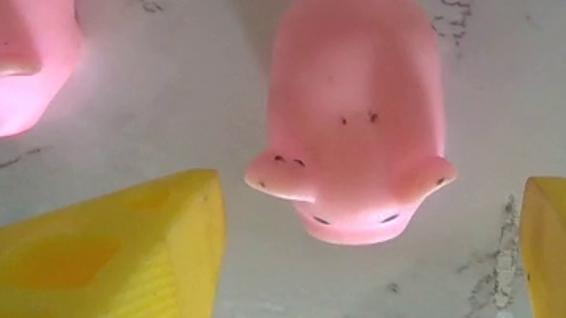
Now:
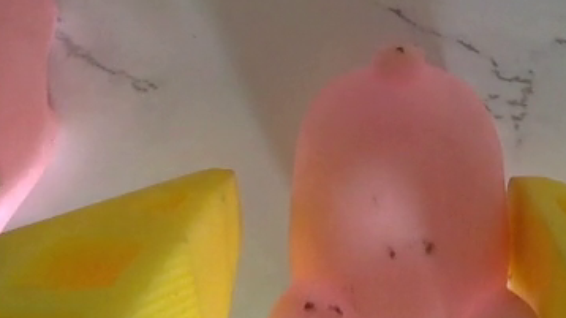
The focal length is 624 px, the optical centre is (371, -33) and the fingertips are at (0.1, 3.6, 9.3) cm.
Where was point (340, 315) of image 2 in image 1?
[302, 166]
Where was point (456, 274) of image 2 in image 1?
[394, 138]
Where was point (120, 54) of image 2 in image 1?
out of view
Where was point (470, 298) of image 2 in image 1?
[405, 155]
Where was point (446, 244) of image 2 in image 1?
[387, 115]
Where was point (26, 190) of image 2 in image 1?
[58, 86]
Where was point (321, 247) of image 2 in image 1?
[288, 119]
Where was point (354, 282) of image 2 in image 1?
[313, 142]
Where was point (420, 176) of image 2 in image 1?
[364, 63]
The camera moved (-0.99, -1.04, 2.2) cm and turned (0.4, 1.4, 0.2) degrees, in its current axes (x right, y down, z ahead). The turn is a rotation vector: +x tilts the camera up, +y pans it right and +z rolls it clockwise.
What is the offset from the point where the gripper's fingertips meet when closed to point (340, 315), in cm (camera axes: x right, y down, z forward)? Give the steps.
Same point in image 1: (302, 166)
Lens distortion: small
With the camera's turn undone = (302, 166) rotated by (-0.4, -1.4, -0.2) degrees = (287, 172)
Disparity in y = 172 − 315 = -143 px
Pixels from centre = 172 − (-33) = 205 px
Depth = (focal length × move down − pixels from centre × move ahead) ÷ disparity = (624 × (-1.04) − 205 × 2.2) ÷ (-143) = (-648.96 − 451) ÷ (-143) = -1099.96 ÷ (-143) = 7.7 cm
Right of the camera = (x − centre x) × depth ÷ focal length = (340 − 371) × 7.7 ÷ 624 = -0.4 cm
Down from the camera = (y − centre y) × depth ÷ focal length = (315 − (-33)) × 7.7 ÷ 624 = 4.3 cm
Offset = (right, down, depth) − fingertips = (-0.4, 4.3, 7.7) − (0.1, 3.6, 9.3) = (-0.5, 0.7, -1.6) cm
Would the fingertips close on that exact spot? yes
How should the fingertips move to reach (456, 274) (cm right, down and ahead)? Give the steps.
Same point in image 1: (394, 138)
Lens distortion: small
With the camera's turn undone = (394, 138) rotated by (-0.4, -1.4, -0.2) degrees = (379, 143)
Disparity in y = 143 − 274 = -131 px
Pixels from centre = 143 − (-33) = 176 px
Depth = (focal length × move down − pixels from centre × move ahead) ÷ disparity = (624 × (-1.04) − 176 × 2.2) ÷ (-131) = (-648.96 − 387.2) ÷ (-131) = -1036.16 ÷ (-131) = 7.9 cm
Right of the camera = (x − centre x) × depth ÷ focal length = (456 − 371) × 7.9 ÷ 624 = 1.1 cm
Down from the camera = (y − centre y) × depth ÷ focal length = (274 − (-33)) × 7.9 ÷ 624 = 3.9 cm
Offset = (right, down, depth) − fingertips = (1.1, 3.9, 7.9) − (0.1, 3.6, 9.3) = (1.0, 0.3, -1.4) cm
Would the fingertips close on that exact spot? yes
